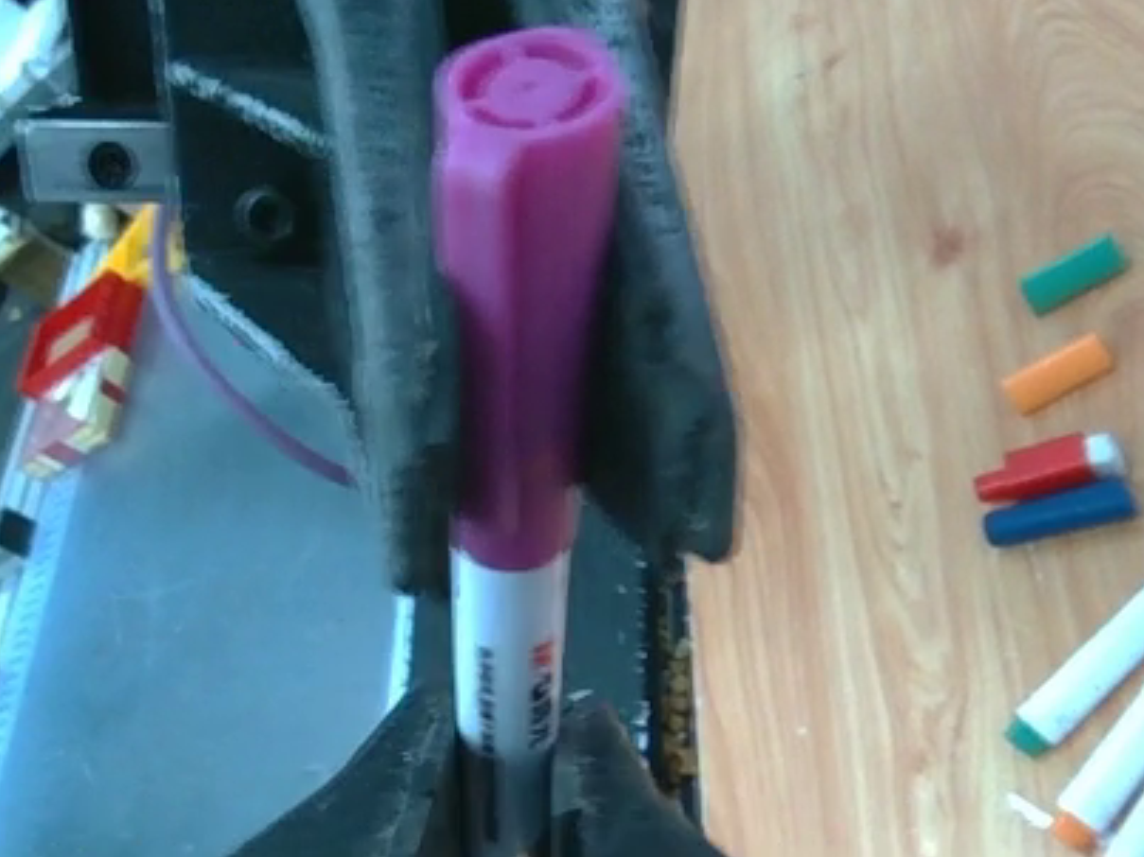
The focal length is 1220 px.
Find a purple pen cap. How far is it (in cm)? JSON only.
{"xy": [526, 89], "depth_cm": 7.9}
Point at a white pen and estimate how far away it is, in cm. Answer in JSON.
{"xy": [1063, 702], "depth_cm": 31.9}
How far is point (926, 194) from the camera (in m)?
0.441
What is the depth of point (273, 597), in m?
0.600
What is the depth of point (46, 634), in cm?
75.0
